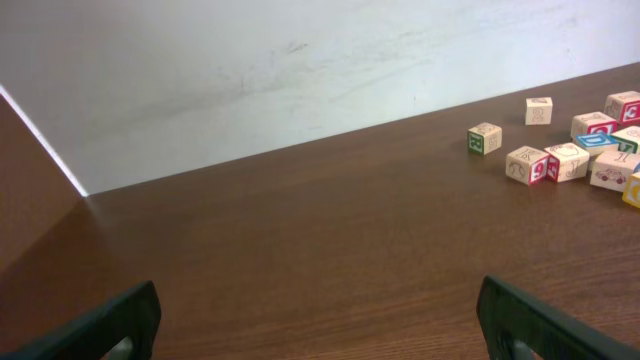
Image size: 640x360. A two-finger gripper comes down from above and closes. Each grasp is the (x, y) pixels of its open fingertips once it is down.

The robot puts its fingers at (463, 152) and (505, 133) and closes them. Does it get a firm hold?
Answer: Yes

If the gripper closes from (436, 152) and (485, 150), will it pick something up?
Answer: No

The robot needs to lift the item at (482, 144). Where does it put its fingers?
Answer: [[460, 143], [509, 140]]

